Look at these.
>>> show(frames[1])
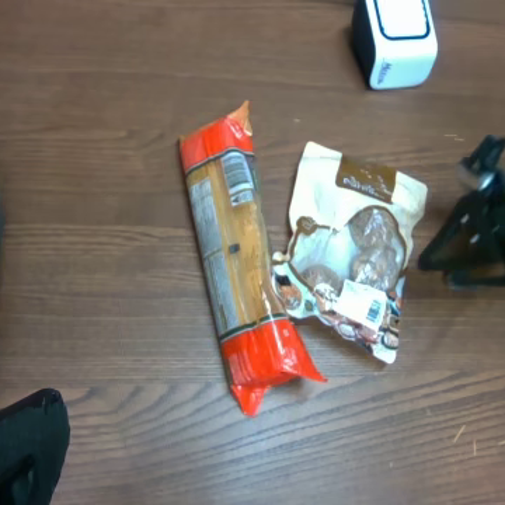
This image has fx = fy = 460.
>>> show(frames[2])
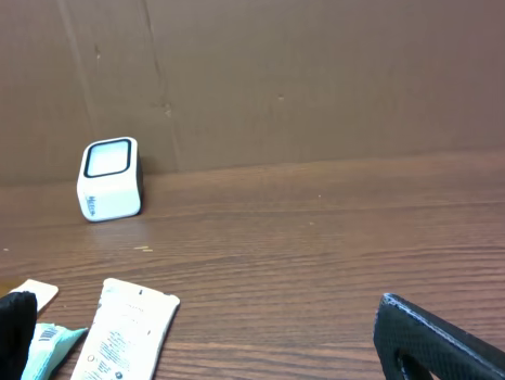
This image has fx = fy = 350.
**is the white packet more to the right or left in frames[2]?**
left

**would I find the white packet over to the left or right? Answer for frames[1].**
right

